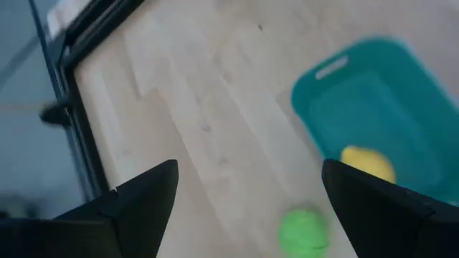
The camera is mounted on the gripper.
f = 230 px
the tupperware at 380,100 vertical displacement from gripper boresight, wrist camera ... 0.005 metres up
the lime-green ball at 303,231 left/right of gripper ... Right
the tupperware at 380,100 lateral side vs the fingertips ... Right
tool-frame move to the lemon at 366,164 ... 0.108 metres to the right, 0.040 metres down, 0.083 metres forward
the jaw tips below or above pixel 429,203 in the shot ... Above
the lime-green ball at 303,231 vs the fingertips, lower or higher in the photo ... Lower
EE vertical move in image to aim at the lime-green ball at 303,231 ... Down
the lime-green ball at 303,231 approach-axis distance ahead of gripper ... 0.076 metres
